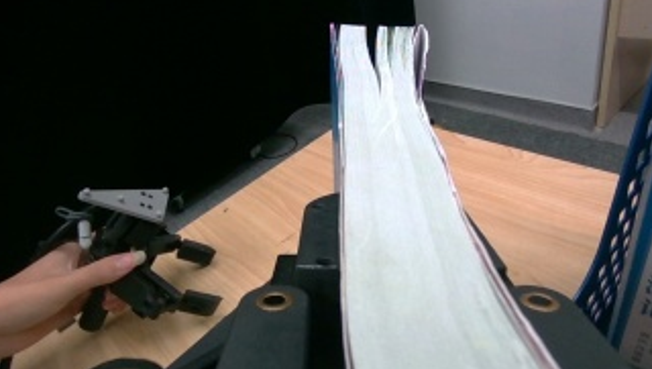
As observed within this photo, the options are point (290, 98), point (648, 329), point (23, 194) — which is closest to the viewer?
point (648, 329)

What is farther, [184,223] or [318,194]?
[184,223]

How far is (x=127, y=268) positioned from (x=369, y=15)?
138.3 cm

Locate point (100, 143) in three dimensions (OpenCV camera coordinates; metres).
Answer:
(-0.679, -0.123, 1.359)

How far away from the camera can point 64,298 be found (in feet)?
1.275

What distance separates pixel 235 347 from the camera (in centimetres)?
6.1

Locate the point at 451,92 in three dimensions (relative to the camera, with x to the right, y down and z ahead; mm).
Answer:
(535, -390, 1880)

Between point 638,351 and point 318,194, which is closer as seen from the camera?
point 638,351

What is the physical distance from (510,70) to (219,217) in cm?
140.9

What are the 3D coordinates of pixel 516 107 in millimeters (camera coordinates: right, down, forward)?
(740, -301, 1699)

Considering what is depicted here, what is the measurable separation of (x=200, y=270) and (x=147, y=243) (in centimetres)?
10.7

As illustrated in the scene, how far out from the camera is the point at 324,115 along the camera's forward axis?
1.902 metres

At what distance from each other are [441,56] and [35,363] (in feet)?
5.627

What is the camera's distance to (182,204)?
1.698 meters

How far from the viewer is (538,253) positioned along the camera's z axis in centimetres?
41.7

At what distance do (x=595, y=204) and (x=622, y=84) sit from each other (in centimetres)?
136.0

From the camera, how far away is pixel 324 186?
0.600 m

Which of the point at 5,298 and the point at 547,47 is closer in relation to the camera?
the point at 5,298

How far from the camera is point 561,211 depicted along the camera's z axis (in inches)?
17.81

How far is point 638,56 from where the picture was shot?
1520 mm

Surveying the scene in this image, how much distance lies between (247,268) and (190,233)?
0.417ft

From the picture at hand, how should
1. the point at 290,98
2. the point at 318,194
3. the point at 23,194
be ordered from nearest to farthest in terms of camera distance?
the point at 318,194
the point at 23,194
the point at 290,98

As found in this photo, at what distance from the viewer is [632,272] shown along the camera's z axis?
6.52 inches
